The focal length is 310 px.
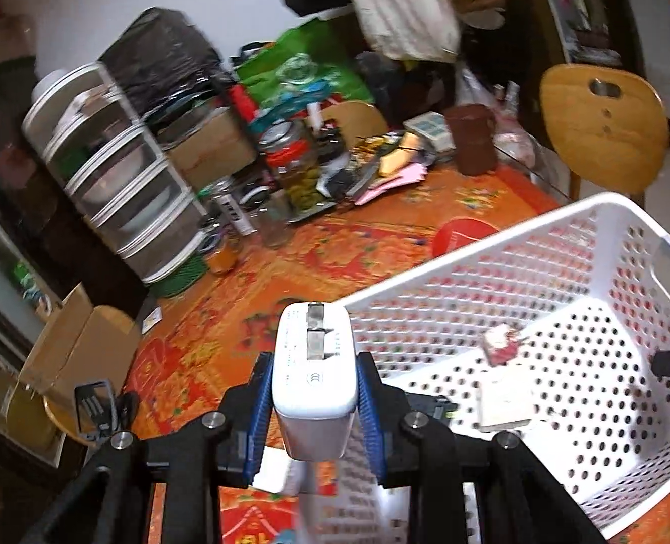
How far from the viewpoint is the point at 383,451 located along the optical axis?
0.220 ft

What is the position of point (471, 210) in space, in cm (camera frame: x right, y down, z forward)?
(21.4, -9.6, 44.2)

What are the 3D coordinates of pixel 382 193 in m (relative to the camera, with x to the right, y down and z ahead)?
(0.094, -0.152, 0.583)

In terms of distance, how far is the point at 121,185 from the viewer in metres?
0.52

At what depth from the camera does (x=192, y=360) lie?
472 mm

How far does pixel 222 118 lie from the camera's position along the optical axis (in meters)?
0.86

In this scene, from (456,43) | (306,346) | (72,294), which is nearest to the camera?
(306,346)

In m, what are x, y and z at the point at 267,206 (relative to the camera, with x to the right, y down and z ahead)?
(-0.124, -0.122, 0.555)

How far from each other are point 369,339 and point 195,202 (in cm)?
57.9

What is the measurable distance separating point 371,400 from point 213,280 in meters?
0.61

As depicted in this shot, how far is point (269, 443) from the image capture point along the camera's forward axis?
306 mm

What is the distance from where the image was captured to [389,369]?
281 millimetres

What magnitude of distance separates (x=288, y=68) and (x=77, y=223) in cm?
101.9

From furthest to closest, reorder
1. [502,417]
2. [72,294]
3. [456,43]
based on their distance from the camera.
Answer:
1. [456,43]
2. [72,294]
3. [502,417]

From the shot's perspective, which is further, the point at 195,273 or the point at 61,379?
the point at 195,273

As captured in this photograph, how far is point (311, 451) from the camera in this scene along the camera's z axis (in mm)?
115

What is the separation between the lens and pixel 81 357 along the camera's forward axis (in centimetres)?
42.0

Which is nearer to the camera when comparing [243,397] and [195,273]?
[243,397]

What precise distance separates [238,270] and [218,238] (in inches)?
3.12

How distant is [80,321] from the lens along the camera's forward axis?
44.8 centimetres

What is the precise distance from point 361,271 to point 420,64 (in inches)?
32.82

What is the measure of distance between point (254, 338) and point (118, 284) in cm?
96.7

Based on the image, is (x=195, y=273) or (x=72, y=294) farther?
(x=195, y=273)
